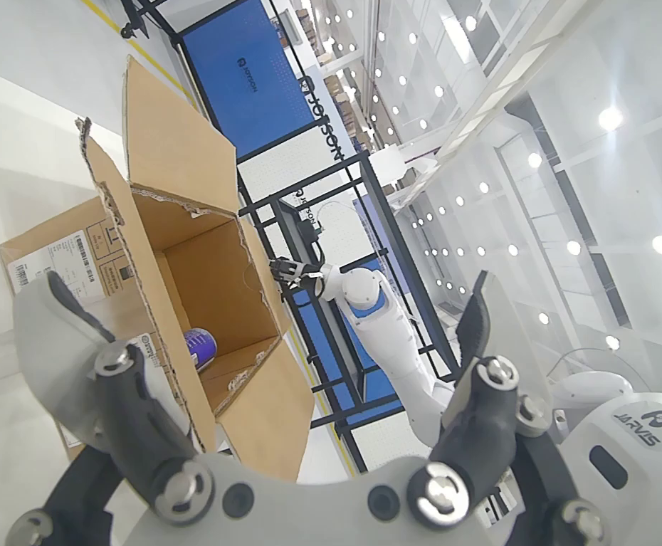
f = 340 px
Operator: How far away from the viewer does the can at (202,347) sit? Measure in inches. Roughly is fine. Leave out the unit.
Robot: 20
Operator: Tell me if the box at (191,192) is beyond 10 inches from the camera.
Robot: yes
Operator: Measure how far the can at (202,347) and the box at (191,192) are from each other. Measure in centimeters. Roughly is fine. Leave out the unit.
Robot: 23
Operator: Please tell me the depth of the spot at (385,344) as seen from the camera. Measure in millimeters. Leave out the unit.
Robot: 682
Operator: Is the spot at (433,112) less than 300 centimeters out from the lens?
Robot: no
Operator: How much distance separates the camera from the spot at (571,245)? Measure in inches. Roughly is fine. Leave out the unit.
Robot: 188
